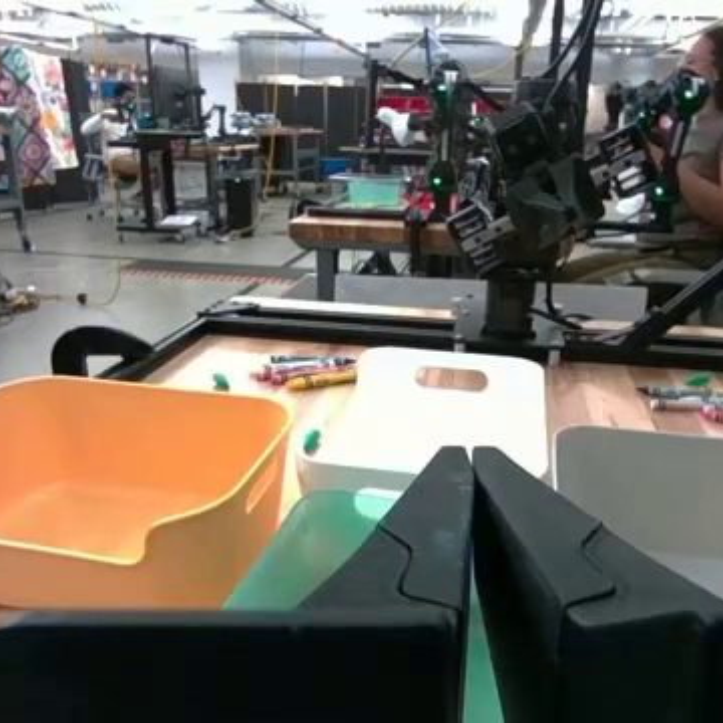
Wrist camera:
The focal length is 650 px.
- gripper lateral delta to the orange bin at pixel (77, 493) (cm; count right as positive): -24.3
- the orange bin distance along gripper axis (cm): 29.2
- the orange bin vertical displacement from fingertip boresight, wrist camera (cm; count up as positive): -17.9
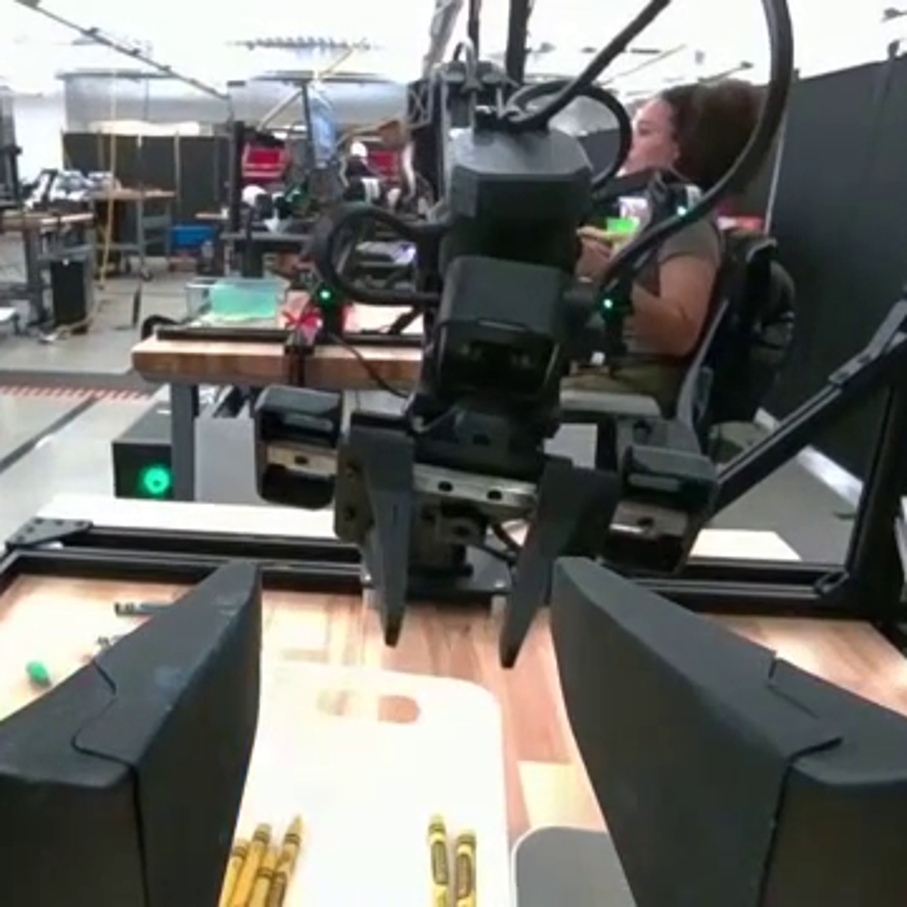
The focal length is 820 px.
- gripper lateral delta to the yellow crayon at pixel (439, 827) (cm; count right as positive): +4.3
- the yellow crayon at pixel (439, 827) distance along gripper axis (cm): 25.0
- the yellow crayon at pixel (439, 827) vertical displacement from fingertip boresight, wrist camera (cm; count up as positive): -28.2
